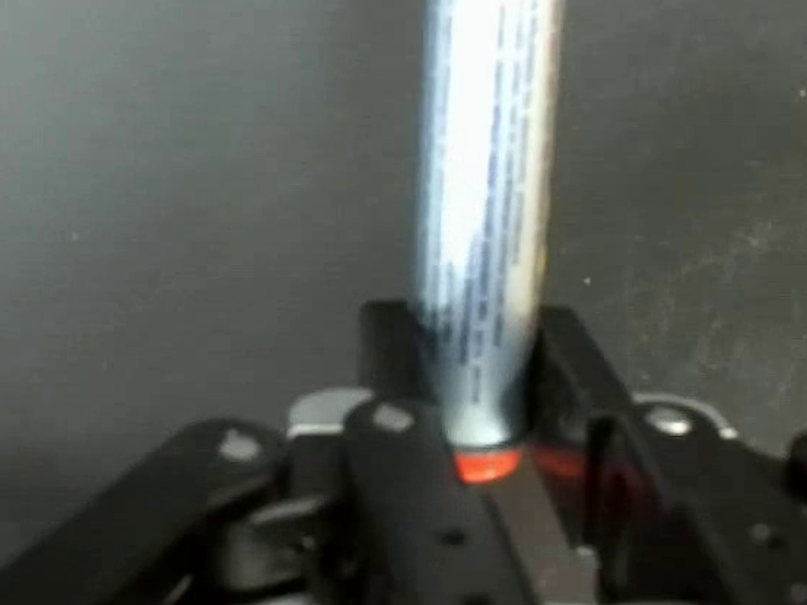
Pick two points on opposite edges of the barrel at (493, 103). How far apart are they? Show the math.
True span: about 1.9 cm
Edge pixels: (423, 101), (555, 106)
Span in pixels = sqrt((555 - 423)^2 + (106 - 101)^2) = 132 px
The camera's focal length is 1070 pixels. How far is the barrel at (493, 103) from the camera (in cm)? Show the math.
Distance from the camera = focal length * true span / span in pixels = 1070 * 1.9 / 132 = 15.4 cm
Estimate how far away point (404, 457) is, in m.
0.119
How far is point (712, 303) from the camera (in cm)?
27.3
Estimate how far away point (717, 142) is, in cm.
25.3
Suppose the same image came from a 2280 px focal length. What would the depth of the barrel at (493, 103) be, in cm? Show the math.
Distance from the camera = focal length * true span / span in pixels = 2280 * 1.9 / 132 = 32.8 cm
